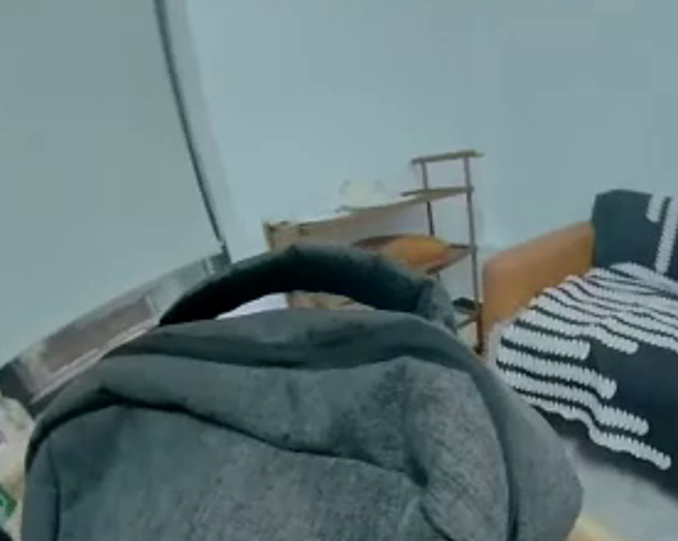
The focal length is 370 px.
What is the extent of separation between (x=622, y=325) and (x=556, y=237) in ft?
1.592

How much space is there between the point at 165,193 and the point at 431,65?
1.317 m

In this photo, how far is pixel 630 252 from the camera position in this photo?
1279 mm

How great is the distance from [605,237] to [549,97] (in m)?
0.700

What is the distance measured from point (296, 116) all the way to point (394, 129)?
479 millimetres

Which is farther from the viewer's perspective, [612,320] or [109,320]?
[109,320]

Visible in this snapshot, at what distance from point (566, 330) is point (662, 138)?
97.2 centimetres

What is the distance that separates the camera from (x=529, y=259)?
1.158 meters

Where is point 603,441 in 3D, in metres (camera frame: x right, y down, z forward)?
(0.741, 0.435, 0.802)

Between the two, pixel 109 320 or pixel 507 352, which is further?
pixel 109 320

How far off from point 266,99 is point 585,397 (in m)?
1.482

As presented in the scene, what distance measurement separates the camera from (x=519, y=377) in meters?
1.083

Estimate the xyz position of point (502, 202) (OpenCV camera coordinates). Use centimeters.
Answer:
(83.4, -39.5, 193.4)

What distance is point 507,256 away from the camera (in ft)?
3.718

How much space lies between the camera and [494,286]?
110.3cm

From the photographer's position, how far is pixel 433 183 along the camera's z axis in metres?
1.890

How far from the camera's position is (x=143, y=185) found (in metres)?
1.523

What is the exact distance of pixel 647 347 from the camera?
2.585 ft

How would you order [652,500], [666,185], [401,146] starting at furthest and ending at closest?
[401,146] > [666,185] > [652,500]

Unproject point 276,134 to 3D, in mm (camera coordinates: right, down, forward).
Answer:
(-238, -514, 1495)

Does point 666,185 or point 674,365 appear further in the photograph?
point 666,185

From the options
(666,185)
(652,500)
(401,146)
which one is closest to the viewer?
(652,500)

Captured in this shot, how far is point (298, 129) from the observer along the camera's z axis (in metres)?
1.539
